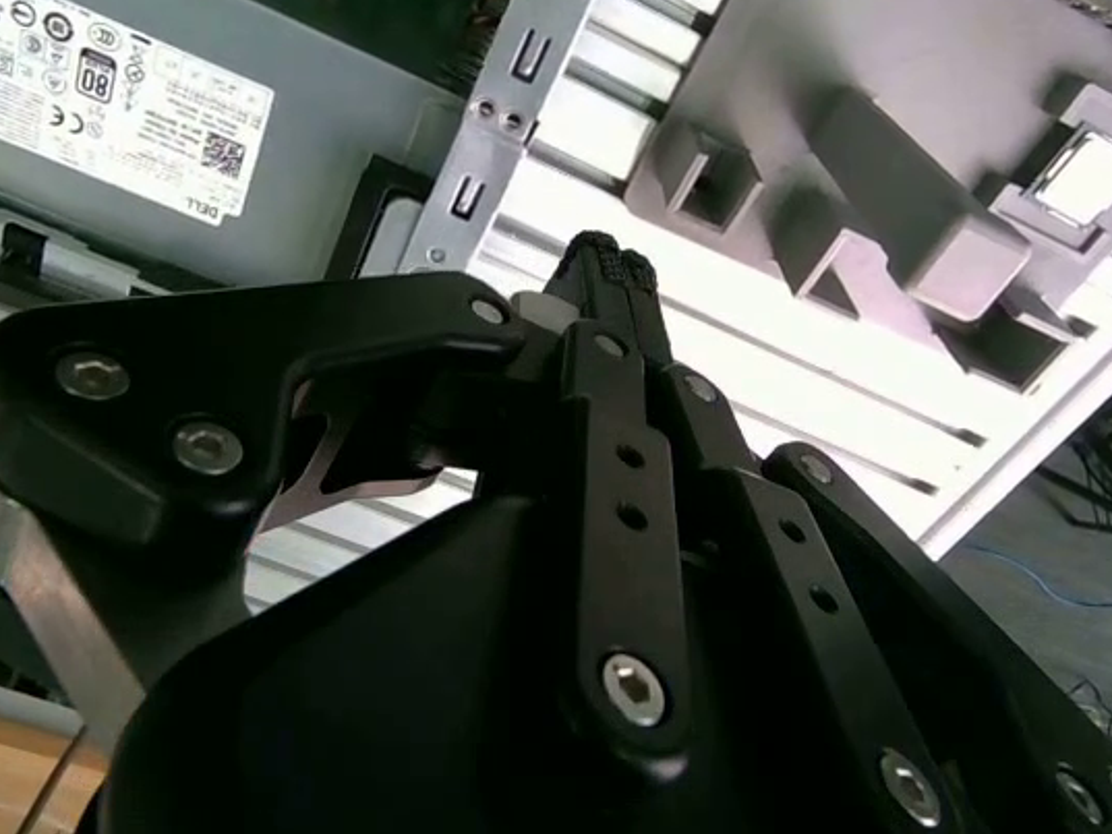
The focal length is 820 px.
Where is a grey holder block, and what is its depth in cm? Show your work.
Location: (953, 257)
Edge pixels: (879, 241), (943, 171)
Size in the image = √((943 − 879)² + (241 − 171)²) = 95 px
Real size ≈ 2.9 cm
Depth = focal length × real size / size in the image = 820 × 2.9 / 95 = 25.0 cm
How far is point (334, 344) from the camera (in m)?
0.095
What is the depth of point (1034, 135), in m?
0.353
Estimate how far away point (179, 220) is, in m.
0.221
